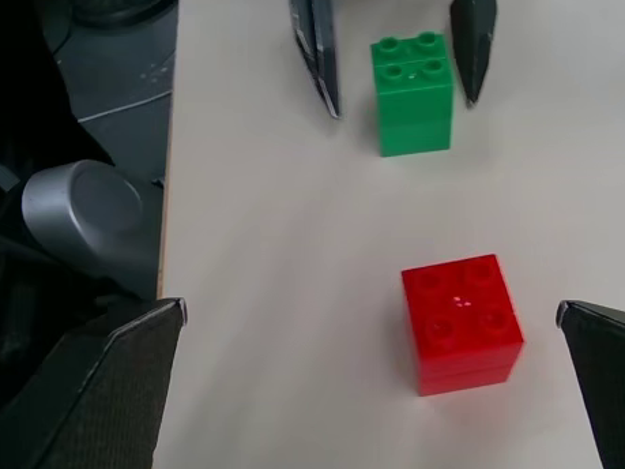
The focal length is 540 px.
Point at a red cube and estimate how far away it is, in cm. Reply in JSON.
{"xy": [460, 321], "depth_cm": 15.8}
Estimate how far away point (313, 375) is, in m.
0.20
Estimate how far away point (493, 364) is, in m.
0.17
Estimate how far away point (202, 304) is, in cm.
21.8
